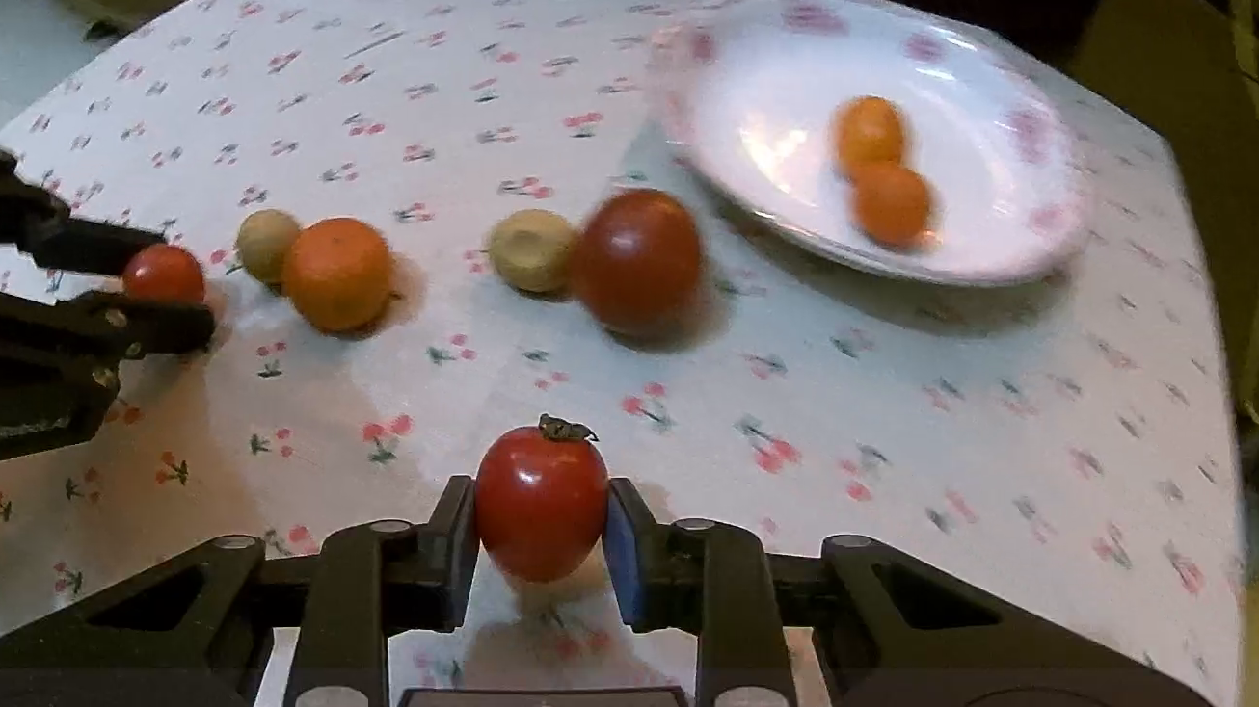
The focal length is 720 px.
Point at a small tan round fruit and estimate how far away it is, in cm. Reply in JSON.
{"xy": [528, 246], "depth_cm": 21.6}
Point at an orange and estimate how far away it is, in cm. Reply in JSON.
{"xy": [340, 258], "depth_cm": 20.6}
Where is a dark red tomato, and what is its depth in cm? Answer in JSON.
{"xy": [539, 476], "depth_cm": 12.8}
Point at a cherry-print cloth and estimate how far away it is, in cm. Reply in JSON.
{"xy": [1042, 441], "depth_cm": 18.8}
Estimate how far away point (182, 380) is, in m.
0.207
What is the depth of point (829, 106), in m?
0.279
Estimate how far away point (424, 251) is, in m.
0.242
